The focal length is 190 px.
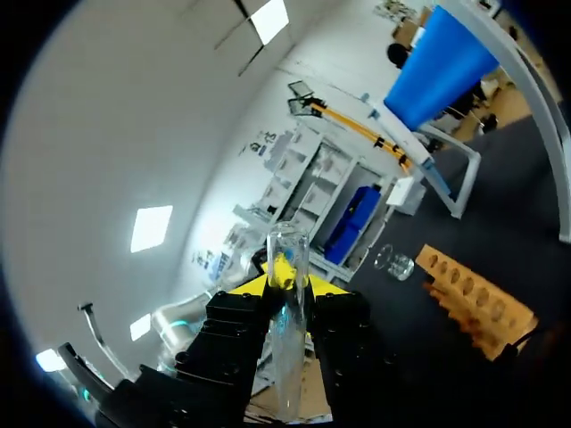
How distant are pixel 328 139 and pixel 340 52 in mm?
1694

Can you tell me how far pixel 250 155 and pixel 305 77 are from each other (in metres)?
1.449

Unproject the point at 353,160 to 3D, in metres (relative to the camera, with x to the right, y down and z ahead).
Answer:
(0.649, -0.488, 1.782)

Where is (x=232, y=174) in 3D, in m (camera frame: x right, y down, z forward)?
(-0.819, -0.490, 2.598)

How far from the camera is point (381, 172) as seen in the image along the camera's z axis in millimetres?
2114

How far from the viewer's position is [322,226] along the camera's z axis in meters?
2.422

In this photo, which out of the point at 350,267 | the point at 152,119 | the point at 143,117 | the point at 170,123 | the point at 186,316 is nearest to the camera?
the point at 186,316

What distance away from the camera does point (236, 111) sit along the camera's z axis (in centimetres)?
233.1

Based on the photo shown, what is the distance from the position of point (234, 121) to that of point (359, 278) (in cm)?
258.0

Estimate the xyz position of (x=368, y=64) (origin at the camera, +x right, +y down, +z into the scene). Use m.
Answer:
(1.226, -2.217, 2.081)

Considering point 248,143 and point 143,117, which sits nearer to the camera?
point 143,117

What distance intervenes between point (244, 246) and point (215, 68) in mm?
2084

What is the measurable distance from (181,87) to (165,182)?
110.9 cm

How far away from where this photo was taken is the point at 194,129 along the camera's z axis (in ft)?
6.142

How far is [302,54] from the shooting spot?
89.87 inches

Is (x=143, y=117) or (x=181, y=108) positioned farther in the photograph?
(x=181, y=108)

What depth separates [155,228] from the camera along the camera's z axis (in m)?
1.994

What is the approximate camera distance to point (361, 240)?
209.8cm

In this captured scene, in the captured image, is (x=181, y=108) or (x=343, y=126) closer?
(x=181, y=108)

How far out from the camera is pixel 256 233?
2263 mm

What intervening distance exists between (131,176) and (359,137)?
268.5 centimetres

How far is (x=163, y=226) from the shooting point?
2125mm

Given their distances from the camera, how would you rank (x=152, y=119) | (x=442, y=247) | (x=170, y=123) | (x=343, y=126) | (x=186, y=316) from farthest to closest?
(x=343, y=126) → (x=170, y=123) → (x=152, y=119) → (x=186, y=316) → (x=442, y=247)
